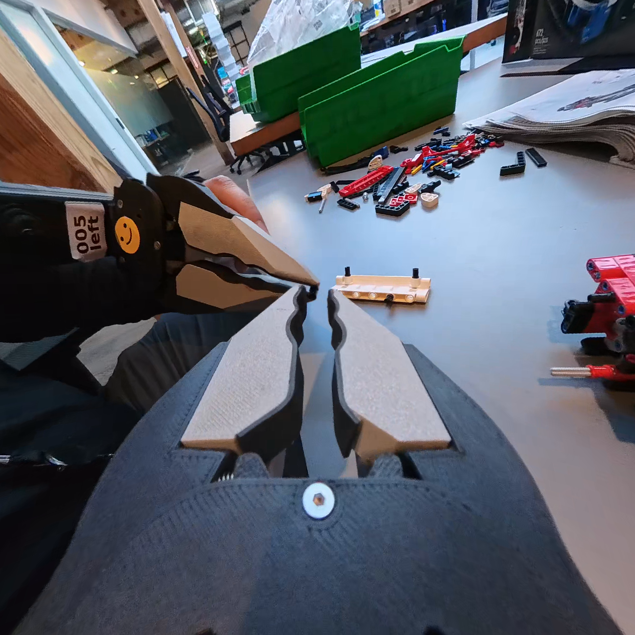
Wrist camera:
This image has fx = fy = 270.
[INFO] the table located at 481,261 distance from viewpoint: 9.1 in
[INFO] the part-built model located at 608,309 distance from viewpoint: 5.4 in
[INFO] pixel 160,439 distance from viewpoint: 2.5 in
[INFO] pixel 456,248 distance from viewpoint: 10.0 in
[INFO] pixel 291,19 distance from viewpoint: 23.7 in
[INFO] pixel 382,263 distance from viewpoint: 10.9 in
